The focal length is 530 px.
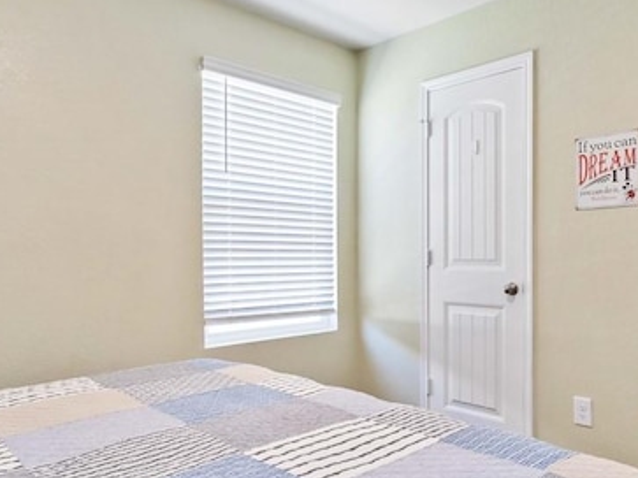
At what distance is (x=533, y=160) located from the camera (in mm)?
2484

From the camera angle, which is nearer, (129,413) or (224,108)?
(129,413)

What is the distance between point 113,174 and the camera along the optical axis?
2.45m

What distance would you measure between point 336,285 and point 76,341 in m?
1.44

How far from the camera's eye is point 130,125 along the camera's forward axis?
8.25 ft

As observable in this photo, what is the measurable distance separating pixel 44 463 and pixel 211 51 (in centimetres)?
216

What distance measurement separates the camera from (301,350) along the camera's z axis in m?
3.06

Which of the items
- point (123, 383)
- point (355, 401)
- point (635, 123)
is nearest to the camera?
point (355, 401)

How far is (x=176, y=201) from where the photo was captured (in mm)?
2637

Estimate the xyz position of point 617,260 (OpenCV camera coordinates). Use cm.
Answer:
(130, 9, 214)

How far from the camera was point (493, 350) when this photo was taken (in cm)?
264

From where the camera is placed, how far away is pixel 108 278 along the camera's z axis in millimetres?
2420

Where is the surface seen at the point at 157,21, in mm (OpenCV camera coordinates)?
(-704, -968, 2617)

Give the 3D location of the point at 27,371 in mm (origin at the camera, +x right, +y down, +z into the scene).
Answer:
(-1101, 520, 2210)

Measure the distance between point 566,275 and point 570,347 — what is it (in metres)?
0.34

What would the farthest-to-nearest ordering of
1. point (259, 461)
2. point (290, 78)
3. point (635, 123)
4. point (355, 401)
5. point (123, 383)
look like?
point (290, 78) > point (635, 123) > point (123, 383) > point (355, 401) > point (259, 461)

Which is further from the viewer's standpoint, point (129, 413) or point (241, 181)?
point (241, 181)

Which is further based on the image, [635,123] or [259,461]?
[635,123]

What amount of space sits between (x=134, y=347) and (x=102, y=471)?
1500mm

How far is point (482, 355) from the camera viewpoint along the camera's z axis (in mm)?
2695

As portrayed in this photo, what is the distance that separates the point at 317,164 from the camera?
126 inches

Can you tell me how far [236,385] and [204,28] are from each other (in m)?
1.86

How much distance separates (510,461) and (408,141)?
93.6 inches
